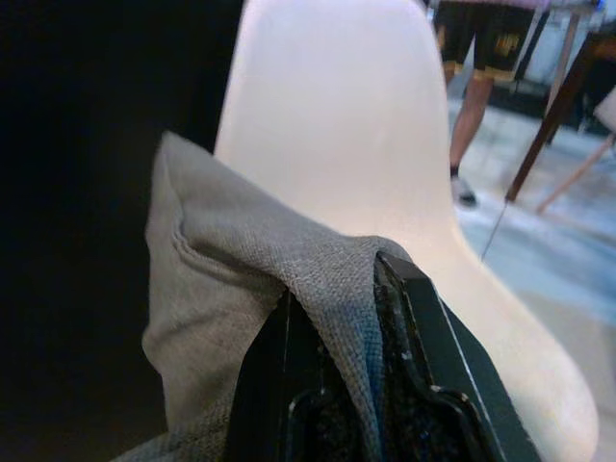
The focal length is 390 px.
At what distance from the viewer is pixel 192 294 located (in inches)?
4.77

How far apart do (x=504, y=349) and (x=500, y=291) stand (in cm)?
11.0

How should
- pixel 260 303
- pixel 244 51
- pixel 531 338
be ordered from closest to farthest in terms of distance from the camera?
pixel 260 303, pixel 244 51, pixel 531 338

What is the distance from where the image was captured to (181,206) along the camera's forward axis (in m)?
0.158

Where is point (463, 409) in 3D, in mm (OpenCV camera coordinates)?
(22, 26, 56)

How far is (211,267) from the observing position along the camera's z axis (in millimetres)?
119

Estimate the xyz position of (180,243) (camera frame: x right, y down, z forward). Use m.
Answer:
(-0.045, 0.005, 0.135)

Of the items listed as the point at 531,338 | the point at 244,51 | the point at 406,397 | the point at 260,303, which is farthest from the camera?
the point at 531,338

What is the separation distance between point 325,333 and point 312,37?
0.447 metres

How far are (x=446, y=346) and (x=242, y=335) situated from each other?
0.058 metres

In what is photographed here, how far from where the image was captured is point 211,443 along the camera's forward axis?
7.4cm

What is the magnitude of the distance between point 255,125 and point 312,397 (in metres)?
0.410

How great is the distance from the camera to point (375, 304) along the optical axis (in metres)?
0.070

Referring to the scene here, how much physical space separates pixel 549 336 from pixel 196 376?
1.777 ft

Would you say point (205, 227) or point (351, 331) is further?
point (205, 227)

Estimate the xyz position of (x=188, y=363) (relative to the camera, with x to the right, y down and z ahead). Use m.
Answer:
(-0.036, 0.040, 0.115)

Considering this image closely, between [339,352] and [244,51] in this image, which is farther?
[244,51]

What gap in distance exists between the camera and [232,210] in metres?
0.133

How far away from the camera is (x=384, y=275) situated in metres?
0.077

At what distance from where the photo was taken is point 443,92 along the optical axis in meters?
0.555

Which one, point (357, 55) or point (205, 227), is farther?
point (357, 55)

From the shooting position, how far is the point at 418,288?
7.2cm
